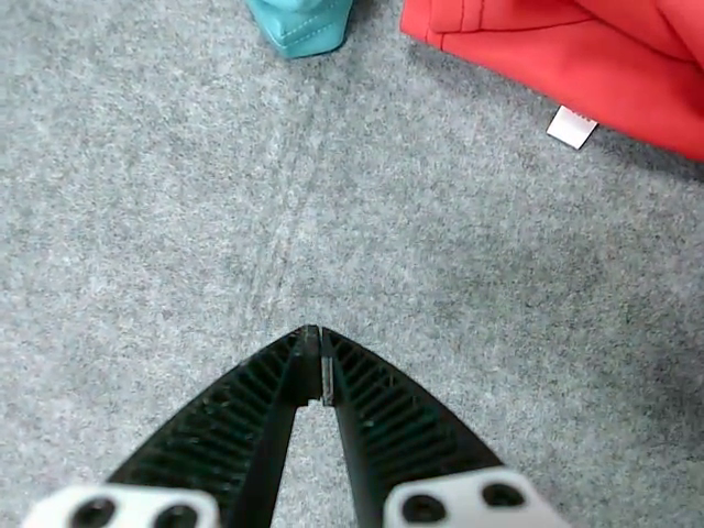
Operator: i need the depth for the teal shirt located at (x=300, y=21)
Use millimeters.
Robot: ~182mm
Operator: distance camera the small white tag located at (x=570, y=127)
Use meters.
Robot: ~0.195m
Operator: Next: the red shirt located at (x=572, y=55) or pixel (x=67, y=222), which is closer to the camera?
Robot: the red shirt located at (x=572, y=55)
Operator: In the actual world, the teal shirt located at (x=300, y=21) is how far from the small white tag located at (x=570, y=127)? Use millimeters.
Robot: ~110mm
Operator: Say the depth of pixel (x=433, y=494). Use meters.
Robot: ~0.075m
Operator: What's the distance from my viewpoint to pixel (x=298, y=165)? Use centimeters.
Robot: ~20.4cm
